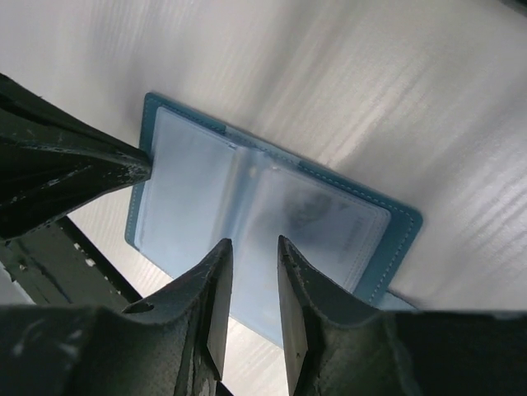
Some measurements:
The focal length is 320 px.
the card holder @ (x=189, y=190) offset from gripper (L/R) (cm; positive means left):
3.7
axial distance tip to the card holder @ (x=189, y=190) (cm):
3.9
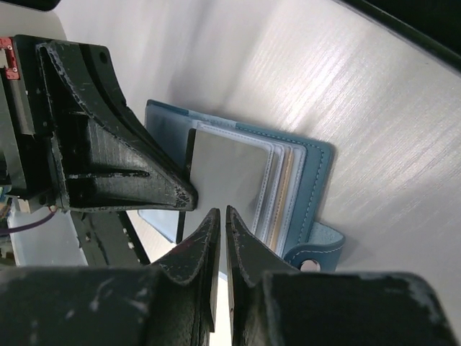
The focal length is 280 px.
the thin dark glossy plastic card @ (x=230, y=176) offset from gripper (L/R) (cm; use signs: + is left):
-0.4
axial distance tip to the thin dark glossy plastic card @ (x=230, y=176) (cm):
3.1
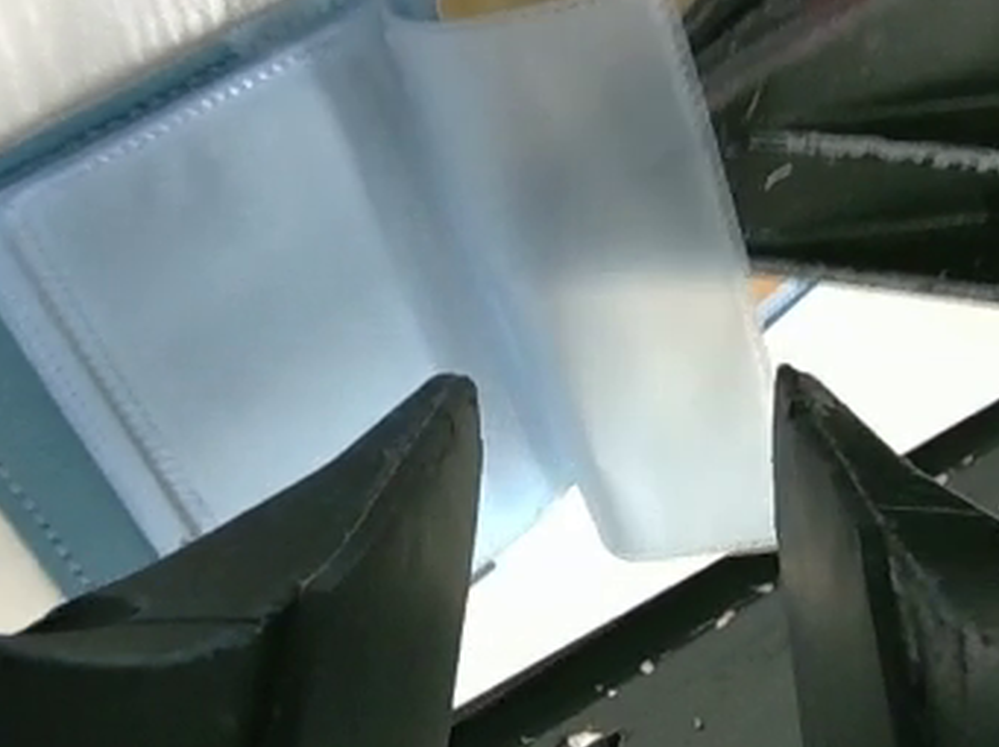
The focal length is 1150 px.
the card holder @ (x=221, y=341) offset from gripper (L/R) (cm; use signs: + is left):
6.0
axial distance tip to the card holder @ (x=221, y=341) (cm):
1.7
